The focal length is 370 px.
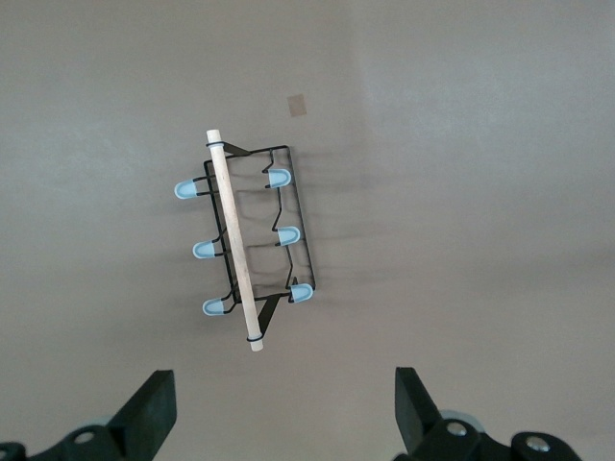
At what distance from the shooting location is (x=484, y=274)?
58.2 cm

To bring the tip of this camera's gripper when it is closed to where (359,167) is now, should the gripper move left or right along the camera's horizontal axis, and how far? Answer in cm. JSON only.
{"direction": "right", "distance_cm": 8.5}

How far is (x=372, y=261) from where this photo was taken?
585 mm

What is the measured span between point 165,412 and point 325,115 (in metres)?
0.485

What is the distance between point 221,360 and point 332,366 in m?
0.184

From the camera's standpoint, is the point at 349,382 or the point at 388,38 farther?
the point at 349,382

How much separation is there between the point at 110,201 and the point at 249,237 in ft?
0.747

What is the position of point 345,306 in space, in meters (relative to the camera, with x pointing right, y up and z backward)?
(0.056, -0.116, -0.597)

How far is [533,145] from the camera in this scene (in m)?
0.550

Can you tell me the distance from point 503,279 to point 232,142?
0.471 meters

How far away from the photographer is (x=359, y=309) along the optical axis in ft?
1.960

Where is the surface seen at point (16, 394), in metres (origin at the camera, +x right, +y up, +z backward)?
(-0.508, -0.276, -0.640)

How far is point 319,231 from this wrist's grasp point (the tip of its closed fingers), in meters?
0.422

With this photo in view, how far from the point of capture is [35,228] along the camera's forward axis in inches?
23.40

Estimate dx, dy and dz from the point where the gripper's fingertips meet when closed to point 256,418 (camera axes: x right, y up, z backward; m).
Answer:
(-0.083, -0.252, -0.468)

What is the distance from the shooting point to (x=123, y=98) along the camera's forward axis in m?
0.558

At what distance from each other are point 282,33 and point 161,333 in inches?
19.98

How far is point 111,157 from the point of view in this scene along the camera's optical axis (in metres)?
0.573

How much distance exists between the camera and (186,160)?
1.870 feet

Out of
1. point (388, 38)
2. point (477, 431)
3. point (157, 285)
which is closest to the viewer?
point (477, 431)

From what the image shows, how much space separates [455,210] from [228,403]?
0.489 meters

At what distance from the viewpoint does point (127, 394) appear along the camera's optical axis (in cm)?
63.3

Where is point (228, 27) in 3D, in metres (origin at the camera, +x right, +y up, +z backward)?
(-0.120, 0.302, -0.538)

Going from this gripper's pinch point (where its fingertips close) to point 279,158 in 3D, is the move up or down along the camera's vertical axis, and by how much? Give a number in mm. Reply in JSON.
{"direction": "up", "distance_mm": 177}

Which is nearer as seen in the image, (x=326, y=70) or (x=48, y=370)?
(x=326, y=70)

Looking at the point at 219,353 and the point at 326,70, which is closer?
the point at 326,70

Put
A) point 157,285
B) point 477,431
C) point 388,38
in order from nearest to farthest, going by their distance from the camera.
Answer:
point 477,431 < point 388,38 < point 157,285
